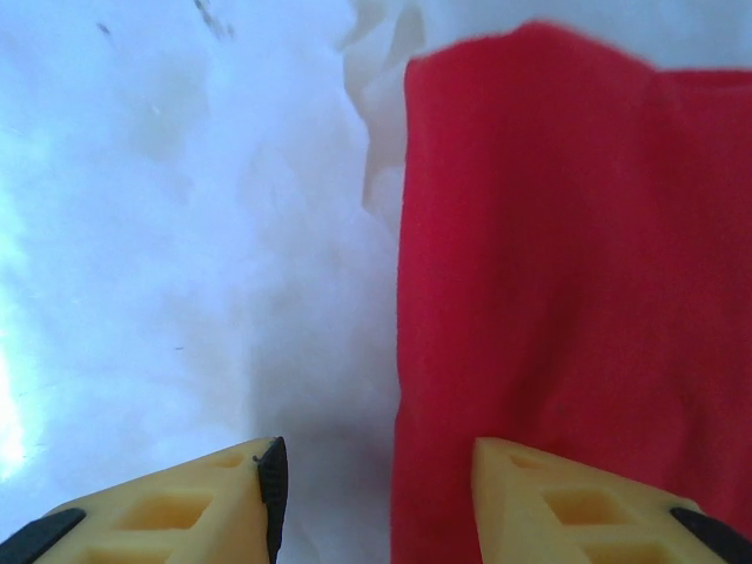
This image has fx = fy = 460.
Q: Move the jaws to point at the plain bright red cloth t-shirt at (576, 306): how far each way in m? Return JSON. Positive means right and up.
A: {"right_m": 0.047, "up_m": 0.020}
Q: How deep is the plain bright red cloth t-shirt relative to the fingertips, in the gripper's pointing direction in m? Return JSON.
A: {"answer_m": 0.029}
